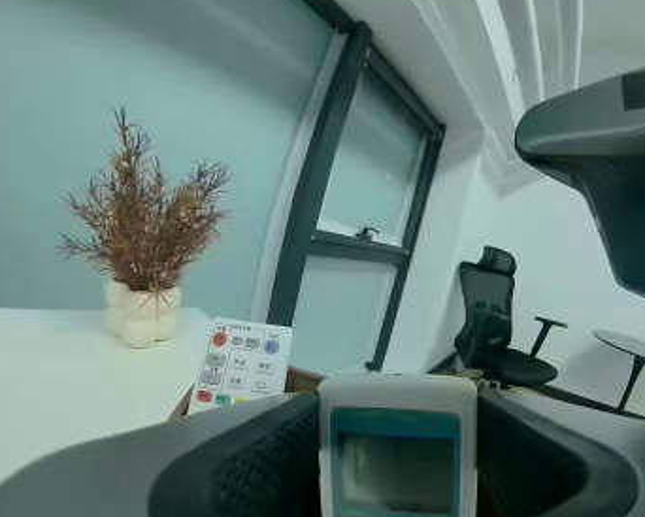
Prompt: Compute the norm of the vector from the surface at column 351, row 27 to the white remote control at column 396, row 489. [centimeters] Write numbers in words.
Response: one hundred thirty-four centimetres

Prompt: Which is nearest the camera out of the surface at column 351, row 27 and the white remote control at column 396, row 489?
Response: the white remote control at column 396, row 489

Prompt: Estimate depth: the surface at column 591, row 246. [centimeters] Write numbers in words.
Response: one hundred seventy-three centimetres

